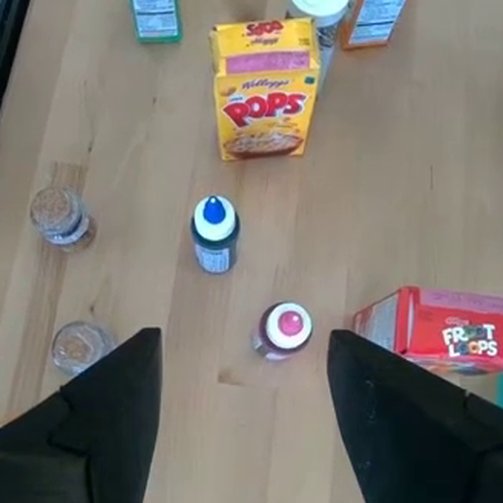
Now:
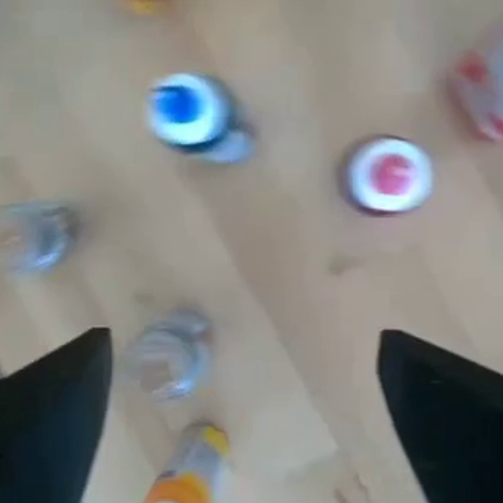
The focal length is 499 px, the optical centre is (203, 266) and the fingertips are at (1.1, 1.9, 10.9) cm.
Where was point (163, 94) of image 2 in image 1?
[210, 199]
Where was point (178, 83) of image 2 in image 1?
[221, 200]
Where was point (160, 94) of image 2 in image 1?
[208, 198]
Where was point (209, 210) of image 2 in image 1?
[175, 285]
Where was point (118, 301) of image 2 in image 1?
[74, 297]
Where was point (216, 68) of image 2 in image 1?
[240, 214]
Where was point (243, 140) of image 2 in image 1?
[227, 258]
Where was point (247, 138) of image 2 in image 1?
[230, 259]
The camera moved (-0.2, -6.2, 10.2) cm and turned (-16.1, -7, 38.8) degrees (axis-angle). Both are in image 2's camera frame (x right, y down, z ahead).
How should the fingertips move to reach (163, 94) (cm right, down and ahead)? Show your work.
Same point in image 1: (210, 199)
Lens distortion: small
With the camera's turn undone = (210, 199) rotated by (16.1, 7, -38.8) degrees = (174, 48)
Parallax in y = 48 - 94 = -46 px
Pixels from centre = 48 - 266 = -218 px
Depth = (focal length * move down - pixels from centre * move ahead) / parallax = (499 * (-6.2) - (-218) * 10.2) / (-46) = (-3093.8 - (-2223.6)) / (-46) = -870.2 / (-46) = 18.9 cm
Right of the camera = (x - centre x) * depth / focal length = (163 - 203) * 18.9 / 499 = -1.5 cm
Down from the camera = (y - centre y) * depth / focal length = (94 - 266) * 18.9 / 499 = -6.5 cm
Offset = (right, down, depth) - fingertips = (-1.5, -6.5, 18.9) - (1.1, 1.9, 10.9) = (-2.6, -8.4, 8.0) cm
If I closed now, would that point be between the fingertips? no
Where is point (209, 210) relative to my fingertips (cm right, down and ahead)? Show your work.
Same point in image 1: (175, 285)
Lens distortion: small
With the camera's turn undone = (175, 285) rotated by (16.1, 7, -38.8) degrees = (204, 147)
Parallax in y = 147 - 210 = -63 px
Pixels from centre = 147 - 266 = -119 px
Depth = (focal length * move down - pixels from centre * move ahead) / parallax = (499 * (-6.2) - (-119) * 10.2) / (-63) = (-3093.8 - (-1213.8)) / (-63) = -1880 / (-63) = 29.8 cm
Right of the camera = (x - centre x) * depth / focal length = (209 - 203) * 29.8 / 499 = 0.4 cm
Down from the camera = (y - centre y) * depth / focal length = (210 - 266) * 29.8 / 499 = -3.3 cm
Offset = (right, down, depth) - fingertips = (0.4, -3.3, 29.8) - (1.1, 1.9, 10.9) = (-0.7, -5.2, 18.9) cm
If I closed now, would that point be between the fingertips? no
